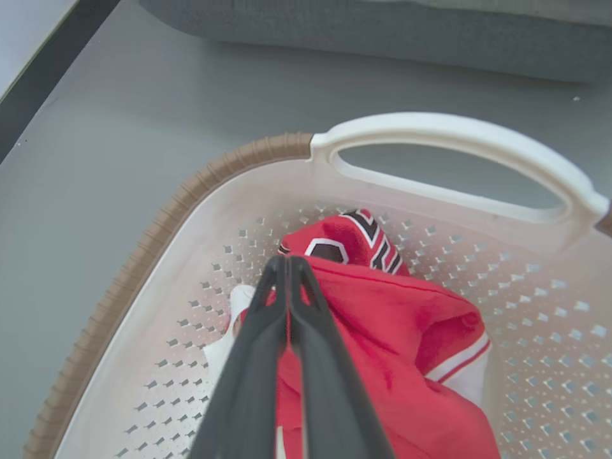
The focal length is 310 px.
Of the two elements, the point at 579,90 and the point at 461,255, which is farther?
the point at 579,90

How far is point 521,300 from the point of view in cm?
17.8

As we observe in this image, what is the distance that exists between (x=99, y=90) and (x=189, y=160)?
0.237 metres

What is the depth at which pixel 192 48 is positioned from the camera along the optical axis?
42.1 cm

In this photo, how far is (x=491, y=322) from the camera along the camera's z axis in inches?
8.10

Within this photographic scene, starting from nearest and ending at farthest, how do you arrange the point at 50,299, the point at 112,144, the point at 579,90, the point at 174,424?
1. the point at 174,424
2. the point at 579,90
3. the point at 50,299
4. the point at 112,144

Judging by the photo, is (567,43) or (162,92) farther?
(162,92)

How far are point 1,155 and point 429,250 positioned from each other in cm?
64.2

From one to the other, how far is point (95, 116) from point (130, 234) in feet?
0.724

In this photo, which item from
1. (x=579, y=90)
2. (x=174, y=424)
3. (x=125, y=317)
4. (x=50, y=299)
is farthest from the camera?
(x=50, y=299)

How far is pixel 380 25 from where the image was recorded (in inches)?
9.95

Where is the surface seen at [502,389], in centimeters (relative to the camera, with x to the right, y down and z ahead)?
(13.6, 11.1, 21.2)

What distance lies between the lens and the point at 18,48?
1.491 ft

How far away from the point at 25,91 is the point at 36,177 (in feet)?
0.475

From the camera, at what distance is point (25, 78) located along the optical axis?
1.554 ft

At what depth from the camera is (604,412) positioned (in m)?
0.142

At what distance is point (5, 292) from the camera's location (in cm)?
40.7

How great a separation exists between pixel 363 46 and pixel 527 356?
26.8 cm

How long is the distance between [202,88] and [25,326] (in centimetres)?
39.3

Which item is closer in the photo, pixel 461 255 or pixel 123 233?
pixel 461 255

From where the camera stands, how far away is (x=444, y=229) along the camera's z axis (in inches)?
6.62

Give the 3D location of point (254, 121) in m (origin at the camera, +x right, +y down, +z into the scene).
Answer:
(-0.060, -0.127, 0.370)

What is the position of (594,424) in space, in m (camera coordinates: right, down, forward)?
(0.142, 0.096, 0.146)
